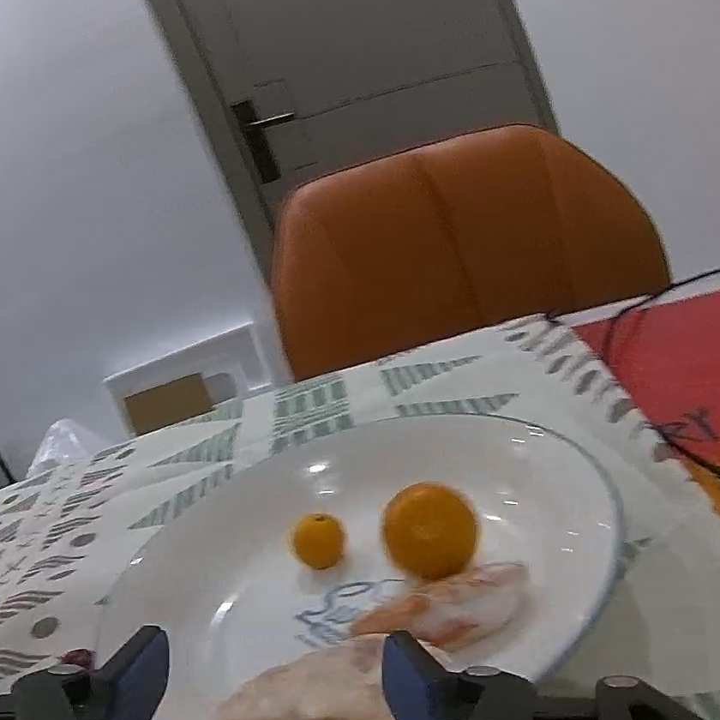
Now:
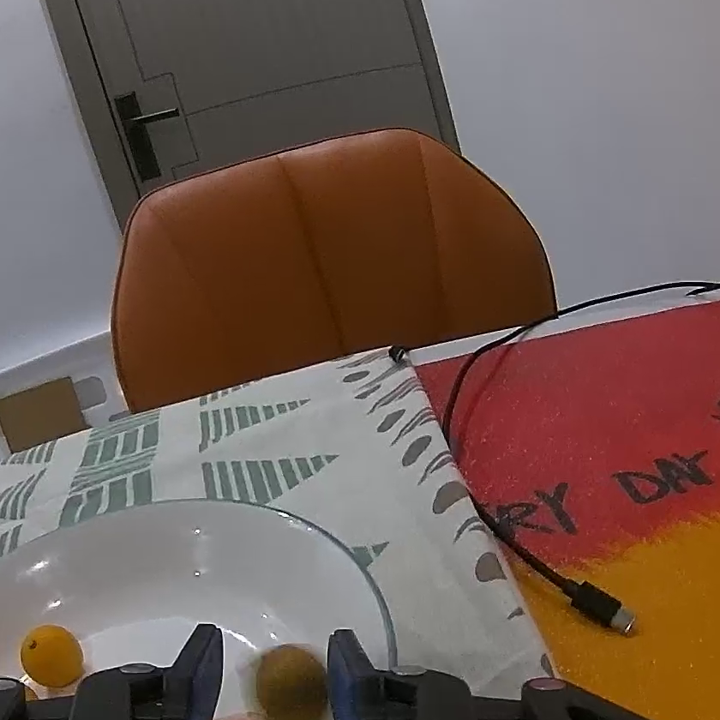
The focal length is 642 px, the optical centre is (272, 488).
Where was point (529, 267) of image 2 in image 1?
[646, 245]
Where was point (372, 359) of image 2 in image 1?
[527, 323]
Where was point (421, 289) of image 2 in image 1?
[551, 271]
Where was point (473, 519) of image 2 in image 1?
[645, 422]
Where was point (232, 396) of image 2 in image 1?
[407, 357]
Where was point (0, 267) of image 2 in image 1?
[127, 268]
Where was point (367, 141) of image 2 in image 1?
[492, 137]
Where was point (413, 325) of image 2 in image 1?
[545, 298]
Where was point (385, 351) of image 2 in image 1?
[538, 317]
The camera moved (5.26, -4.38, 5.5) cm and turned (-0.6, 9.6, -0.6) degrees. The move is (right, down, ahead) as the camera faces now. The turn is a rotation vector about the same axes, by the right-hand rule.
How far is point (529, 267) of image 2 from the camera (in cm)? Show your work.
In image 1: (646, 245)
Lens distortion: too large to triangulate
Depth by eye ~ 62.2 cm
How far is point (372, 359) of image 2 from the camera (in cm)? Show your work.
In image 1: (527, 323)
Lens distortion: too large to triangulate
Depth by eye ~ 44.1 cm
